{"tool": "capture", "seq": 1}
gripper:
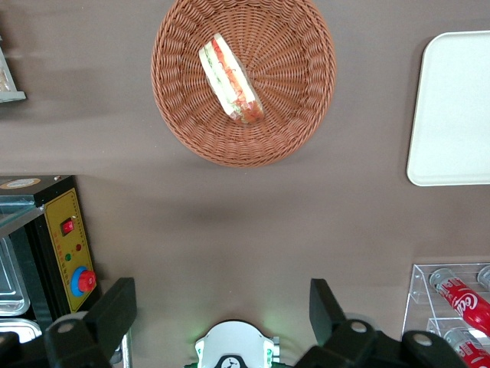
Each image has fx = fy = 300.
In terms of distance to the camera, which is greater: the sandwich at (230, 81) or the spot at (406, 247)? the spot at (406, 247)
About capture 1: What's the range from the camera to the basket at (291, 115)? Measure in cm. around 52 cm
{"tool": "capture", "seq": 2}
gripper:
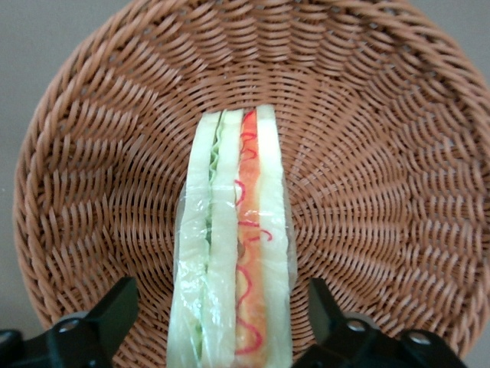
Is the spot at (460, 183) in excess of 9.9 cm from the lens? yes
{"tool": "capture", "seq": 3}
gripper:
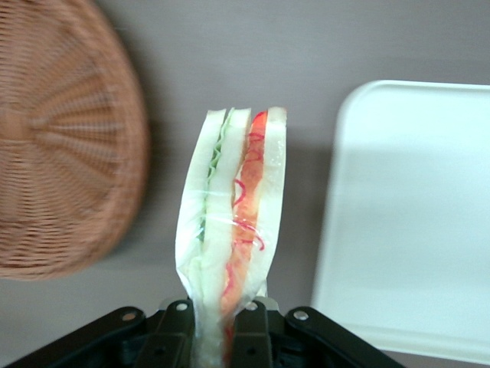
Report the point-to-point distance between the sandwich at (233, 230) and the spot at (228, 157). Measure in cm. around 4 cm
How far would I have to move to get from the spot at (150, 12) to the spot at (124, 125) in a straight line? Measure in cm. around 11 cm
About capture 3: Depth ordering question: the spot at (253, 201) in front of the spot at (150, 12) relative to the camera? yes
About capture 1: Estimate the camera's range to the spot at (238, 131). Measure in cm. around 54 cm
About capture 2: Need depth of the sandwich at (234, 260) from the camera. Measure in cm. around 13 cm
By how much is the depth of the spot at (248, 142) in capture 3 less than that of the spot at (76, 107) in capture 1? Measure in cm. 38 cm
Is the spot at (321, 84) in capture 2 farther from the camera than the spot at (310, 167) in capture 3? no
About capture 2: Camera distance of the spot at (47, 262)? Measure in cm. around 18 cm
